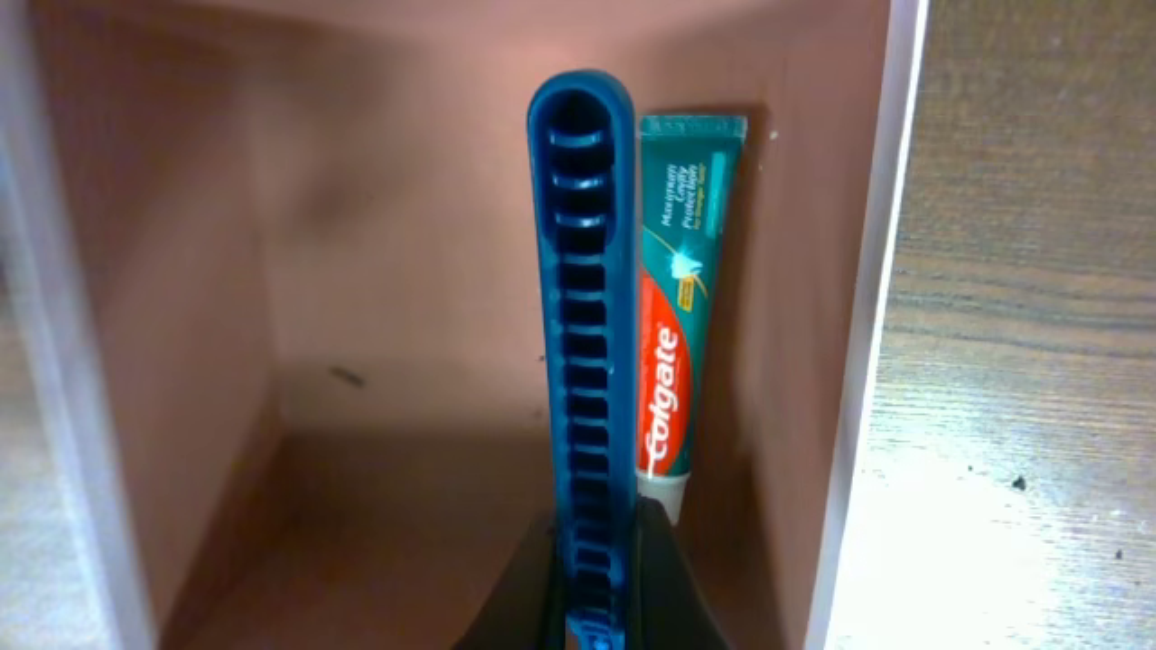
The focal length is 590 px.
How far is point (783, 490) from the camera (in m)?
0.231
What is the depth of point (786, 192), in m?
0.203
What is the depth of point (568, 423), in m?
0.078
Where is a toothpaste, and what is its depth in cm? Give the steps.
Location: (692, 143)
Edge pixels: (688, 475), (692, 116)
Size in pixels = √((692 - 688)² + (475 - 116)²) = 359 px
Physical size ≈ 12.7 cm
Distance = focal length · physical size / size in pixels = 590 · 12.7 / 359 = 20.9 cm
